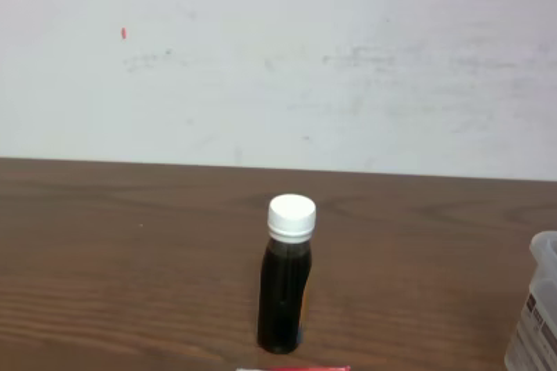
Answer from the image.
[request] Judging by the image, how wide do you think the white cap is, in cm?
[reply] 2.9
